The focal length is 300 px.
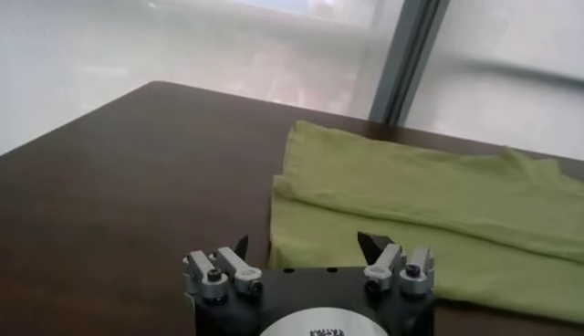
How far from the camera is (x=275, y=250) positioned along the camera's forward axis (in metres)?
0.266

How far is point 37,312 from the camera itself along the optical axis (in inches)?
6.94

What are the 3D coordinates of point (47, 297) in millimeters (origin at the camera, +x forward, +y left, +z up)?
(185, 153, -79)

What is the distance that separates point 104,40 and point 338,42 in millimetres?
569

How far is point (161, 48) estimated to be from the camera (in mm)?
730

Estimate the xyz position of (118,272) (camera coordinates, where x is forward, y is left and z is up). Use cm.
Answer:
(20.9, 12.3, -7.2)

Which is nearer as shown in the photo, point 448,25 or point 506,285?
point 506,285

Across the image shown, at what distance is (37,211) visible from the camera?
0.804 feet

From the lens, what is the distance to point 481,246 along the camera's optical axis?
0.305m

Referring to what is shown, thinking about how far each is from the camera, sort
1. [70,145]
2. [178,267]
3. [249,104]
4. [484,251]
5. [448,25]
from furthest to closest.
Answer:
[448,25], [249,104], [70,145], [484,251], [178,267]

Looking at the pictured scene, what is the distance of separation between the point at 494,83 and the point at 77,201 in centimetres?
89.0

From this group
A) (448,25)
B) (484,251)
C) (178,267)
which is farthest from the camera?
(448,25)

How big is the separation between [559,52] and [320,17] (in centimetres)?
58.0

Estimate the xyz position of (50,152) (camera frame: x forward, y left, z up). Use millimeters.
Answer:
(325, 266, 19)

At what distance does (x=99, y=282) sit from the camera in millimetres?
200

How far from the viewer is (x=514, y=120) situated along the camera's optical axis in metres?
0.795

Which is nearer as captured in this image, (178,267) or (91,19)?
(178,267)

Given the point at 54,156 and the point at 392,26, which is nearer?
the point at 54,156

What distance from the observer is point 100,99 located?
0.787m

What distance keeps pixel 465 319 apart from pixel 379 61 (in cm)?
63.9

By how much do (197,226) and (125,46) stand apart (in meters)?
0.665

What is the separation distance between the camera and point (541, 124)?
79.7cm

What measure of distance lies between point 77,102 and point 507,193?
0.981 metres
